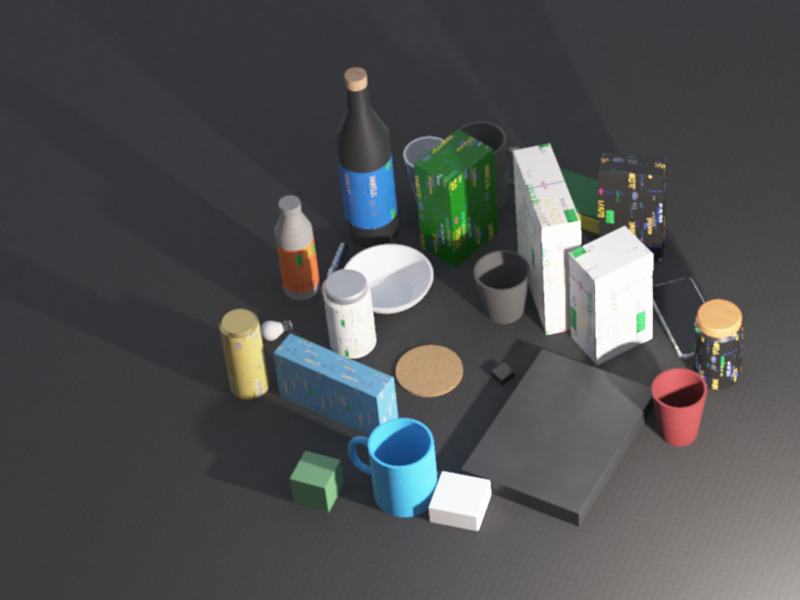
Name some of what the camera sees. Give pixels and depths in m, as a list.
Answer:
- bulb [274, 329]: 3.339 m
- box [456, 198]: 3.339 m

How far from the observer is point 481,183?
337.1 centimetres

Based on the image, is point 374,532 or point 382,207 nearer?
point 374,532

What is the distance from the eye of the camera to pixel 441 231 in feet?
11.142

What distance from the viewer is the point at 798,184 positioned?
3.497 m

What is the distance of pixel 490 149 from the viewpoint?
10.992 ft

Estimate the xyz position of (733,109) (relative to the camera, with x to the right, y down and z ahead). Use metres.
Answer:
(0.507, -0.289, 3.620)

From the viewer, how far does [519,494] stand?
122.23 inches

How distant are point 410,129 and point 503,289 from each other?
1.485 ft

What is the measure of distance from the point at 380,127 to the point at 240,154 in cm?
36.3

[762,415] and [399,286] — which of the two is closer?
[762,415]

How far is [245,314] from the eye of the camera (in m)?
3.209

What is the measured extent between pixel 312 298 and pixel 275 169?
0.925 feet

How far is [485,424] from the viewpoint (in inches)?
126.77

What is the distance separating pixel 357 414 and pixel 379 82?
71.8cm

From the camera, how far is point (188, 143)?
11.994 ft

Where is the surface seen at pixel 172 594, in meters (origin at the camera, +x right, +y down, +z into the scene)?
(-0.292, 0.378, 3.059)
